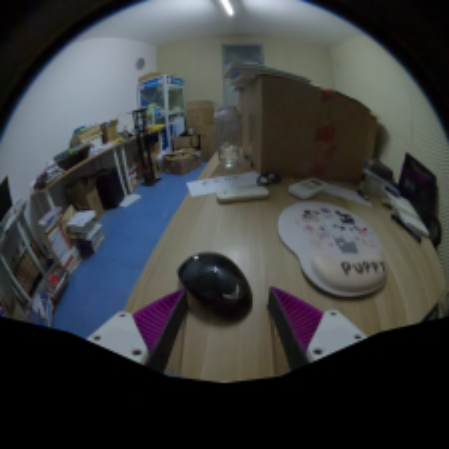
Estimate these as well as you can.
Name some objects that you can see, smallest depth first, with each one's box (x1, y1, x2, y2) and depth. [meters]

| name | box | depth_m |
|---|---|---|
| black computer mouse | [178, 253, 253, 319] | 0.186 |
| white mouse pad | [279, 200, 387, 297] | 0.253 |
| white electronic device | [216, 186, 269, 202] | 0.394 |
| white electronic device | [289, 178, 327, 200] | 0.407 |
| large cardboard box | [241, 76, 377, 182] | 0.413 |
| white paper sheet | [325, 182, 373, 206] | 0.453 |
| white paper sheet | [186, 172, 259, 196] | 0.456 |
| clear plastic bottle | [214, 106, 243, 168] | 0.517 |
| book stack | [66, 210, 104, 259] | 1.090 |
| large cardboard box | [66, 176, 104, 218] | 1.434 |
| large cardboard box | [162, 148, 202, 174] | 2.484 |
| large cardboard box | [184, 100, 214, 134] | 2.692 |

